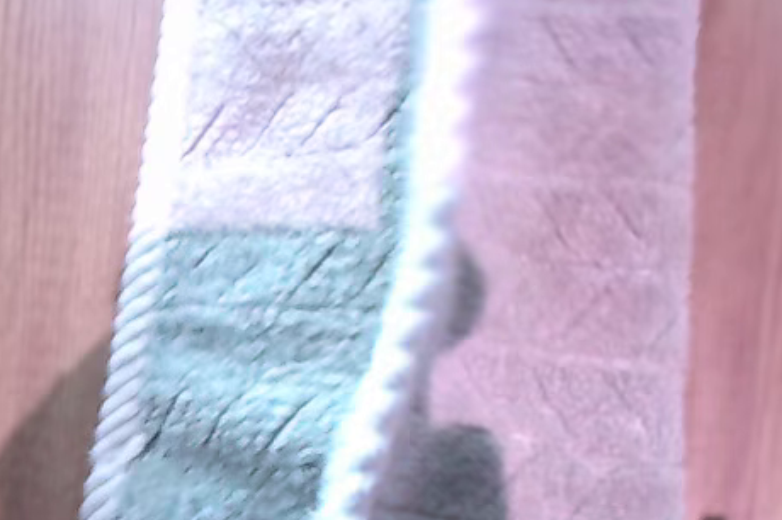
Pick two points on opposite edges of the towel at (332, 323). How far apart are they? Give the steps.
Real size ≈ 14.2 cm
Endpoints: (117, 316), (683, 336)
Size in pixels = √((683 - 117)² + (336 - 316)²) = 566 px
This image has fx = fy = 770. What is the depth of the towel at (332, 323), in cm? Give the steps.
Depth = focal length · real size / size in pixels = 770 · 14.2 / 566 = 19.3 cm
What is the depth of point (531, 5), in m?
0.189
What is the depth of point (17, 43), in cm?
23.0
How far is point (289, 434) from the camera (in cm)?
18.9
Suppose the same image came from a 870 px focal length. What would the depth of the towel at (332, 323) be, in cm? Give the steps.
Depth = focal length · real size / size in pixels = 870 · 14.2 / 566 = 21.8 cm
